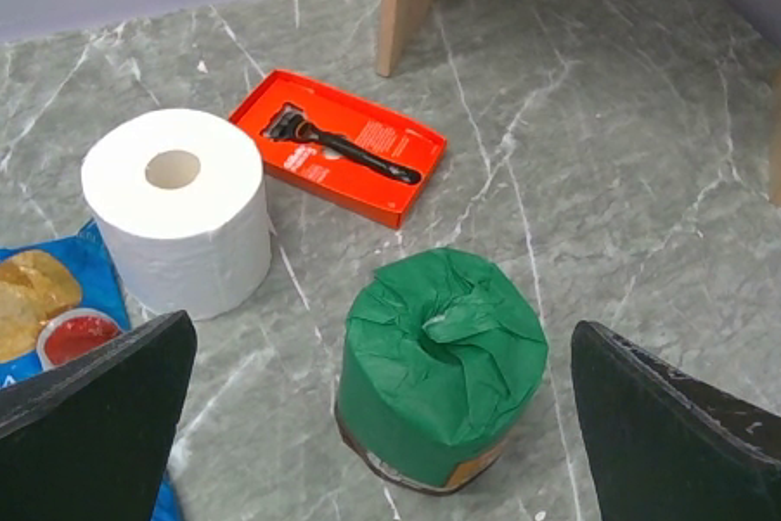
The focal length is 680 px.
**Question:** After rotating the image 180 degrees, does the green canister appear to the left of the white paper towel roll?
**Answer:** Yes

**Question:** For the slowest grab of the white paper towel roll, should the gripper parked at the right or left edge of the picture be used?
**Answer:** Right

